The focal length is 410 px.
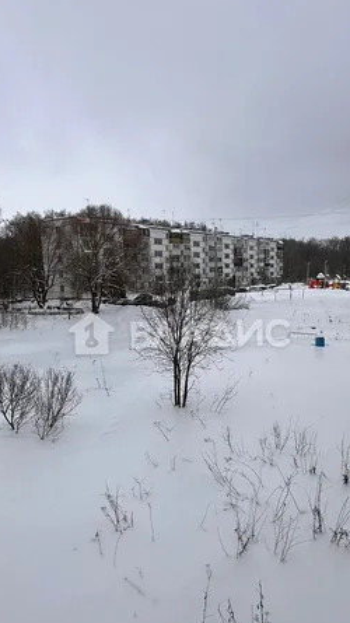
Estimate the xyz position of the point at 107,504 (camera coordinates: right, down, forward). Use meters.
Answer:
(-0.90, 2.58, 5.29)

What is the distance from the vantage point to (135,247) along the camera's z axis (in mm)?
42394

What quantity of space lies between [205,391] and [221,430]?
118 inches

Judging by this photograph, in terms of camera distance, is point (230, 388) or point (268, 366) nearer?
point (230, 388)

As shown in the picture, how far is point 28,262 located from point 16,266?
1.58 meters

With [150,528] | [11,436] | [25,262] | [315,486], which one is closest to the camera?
[150,528]

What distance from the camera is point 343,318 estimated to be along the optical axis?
28.3 m

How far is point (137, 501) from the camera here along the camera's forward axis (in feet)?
17.5

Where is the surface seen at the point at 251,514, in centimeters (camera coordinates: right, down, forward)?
(97, 259, 502)

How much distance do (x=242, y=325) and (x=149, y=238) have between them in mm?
48304

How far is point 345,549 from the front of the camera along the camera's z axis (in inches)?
171

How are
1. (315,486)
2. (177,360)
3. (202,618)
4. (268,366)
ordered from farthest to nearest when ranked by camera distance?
(268,366) → (177,360) → (315,486) → (202,618)

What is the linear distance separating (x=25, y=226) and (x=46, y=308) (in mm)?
12279

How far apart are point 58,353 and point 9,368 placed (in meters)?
3.89

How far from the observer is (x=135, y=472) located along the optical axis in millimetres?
6200

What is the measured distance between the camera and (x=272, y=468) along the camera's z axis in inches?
250

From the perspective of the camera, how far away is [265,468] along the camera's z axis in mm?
6344

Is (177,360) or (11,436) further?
(177,360)

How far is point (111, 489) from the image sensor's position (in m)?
5.67

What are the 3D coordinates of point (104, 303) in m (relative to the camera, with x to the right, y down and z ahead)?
(-6.80, -0.68, 39.95)

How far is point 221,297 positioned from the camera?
25986 millimetres

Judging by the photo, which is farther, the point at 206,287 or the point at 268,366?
the point at 206,287

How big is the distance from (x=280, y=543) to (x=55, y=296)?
49.3 m
